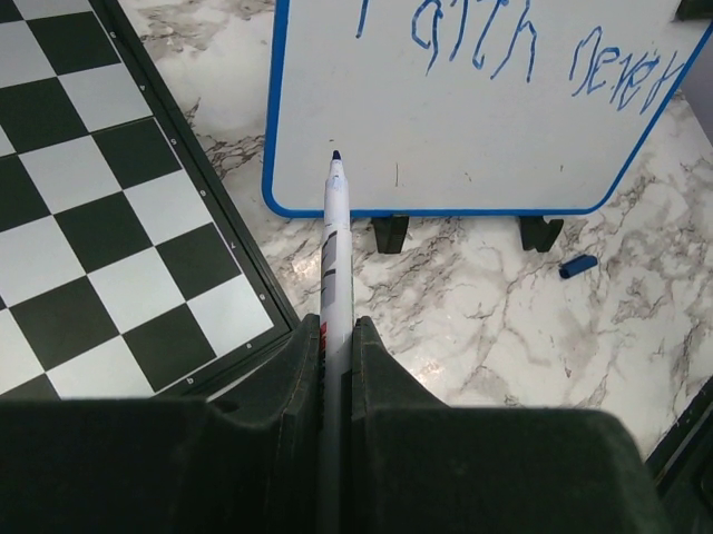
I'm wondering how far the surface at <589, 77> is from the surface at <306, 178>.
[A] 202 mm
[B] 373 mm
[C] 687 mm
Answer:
[A]
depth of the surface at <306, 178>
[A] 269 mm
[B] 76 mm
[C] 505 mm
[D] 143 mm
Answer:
[A]
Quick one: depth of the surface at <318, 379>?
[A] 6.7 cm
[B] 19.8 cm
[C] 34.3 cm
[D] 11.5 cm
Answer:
[D]
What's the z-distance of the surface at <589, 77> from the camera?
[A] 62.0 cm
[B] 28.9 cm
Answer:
[B]
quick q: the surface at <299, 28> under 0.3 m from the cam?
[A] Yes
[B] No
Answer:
[A]
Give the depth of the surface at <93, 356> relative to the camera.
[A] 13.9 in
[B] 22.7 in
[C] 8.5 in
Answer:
[C]
